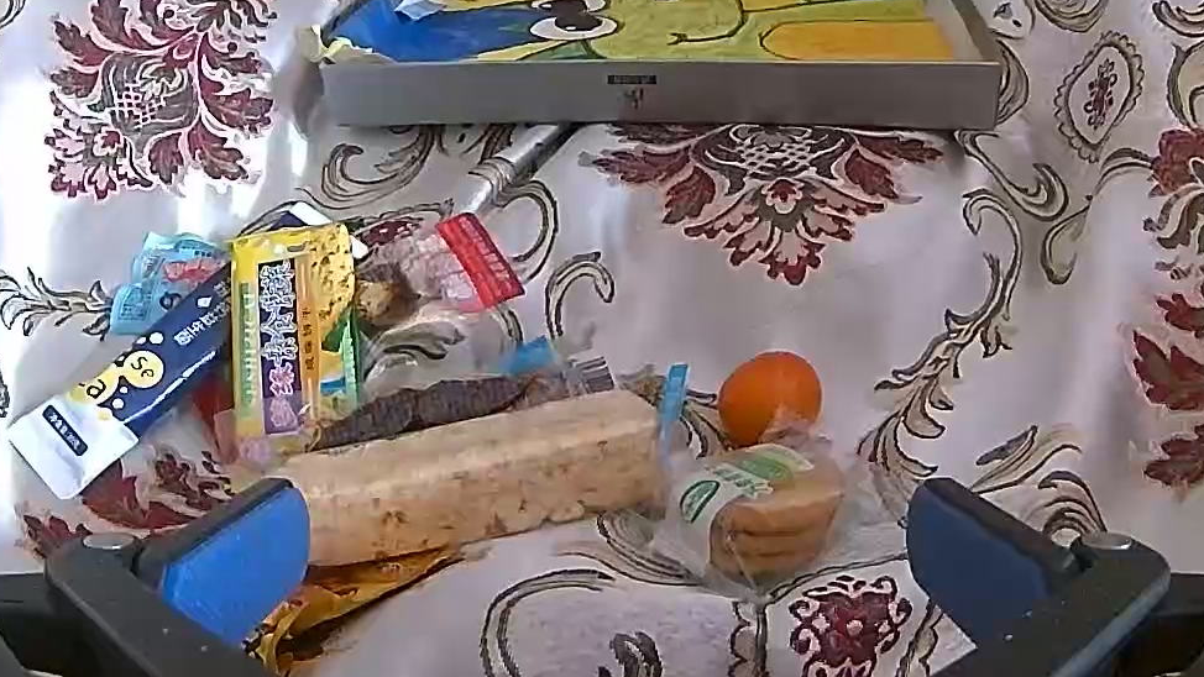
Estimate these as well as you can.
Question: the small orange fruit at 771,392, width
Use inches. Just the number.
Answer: 1.5

